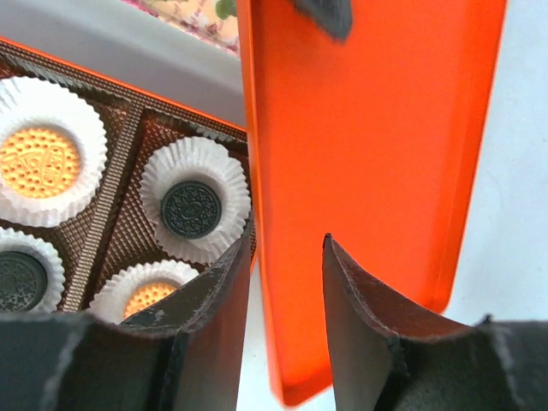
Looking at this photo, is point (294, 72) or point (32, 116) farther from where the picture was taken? Point (32, 116)
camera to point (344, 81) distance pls Approx. 20.9 cm
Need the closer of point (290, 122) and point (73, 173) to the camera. Point (290, 122)
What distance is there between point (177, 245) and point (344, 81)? Approx. 16.7 cm
